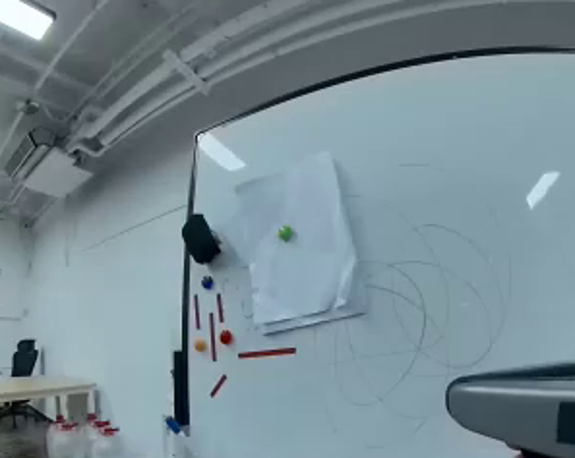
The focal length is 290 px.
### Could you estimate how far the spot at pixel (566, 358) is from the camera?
around 30 cm

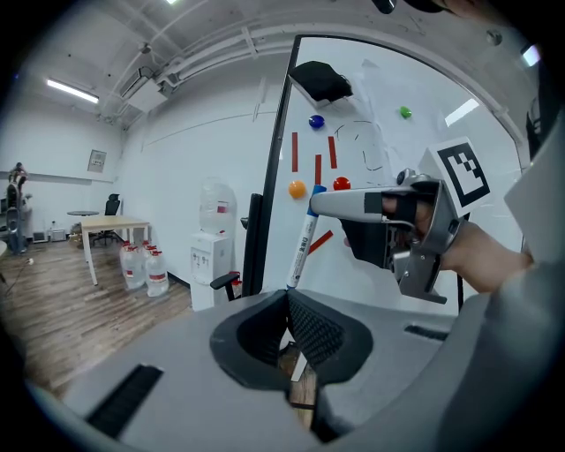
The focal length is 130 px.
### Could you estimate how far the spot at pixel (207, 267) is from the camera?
around 102 cm

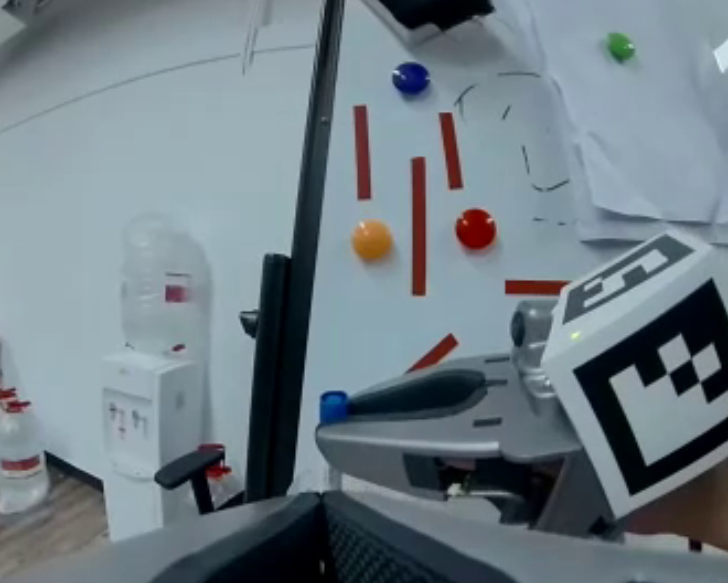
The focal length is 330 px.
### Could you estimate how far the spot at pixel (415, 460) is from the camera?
around 13 cm

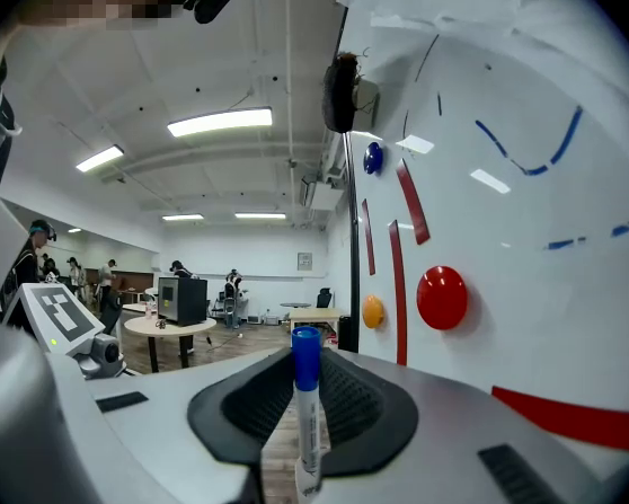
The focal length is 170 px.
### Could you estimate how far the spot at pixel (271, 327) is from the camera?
around 424 cm

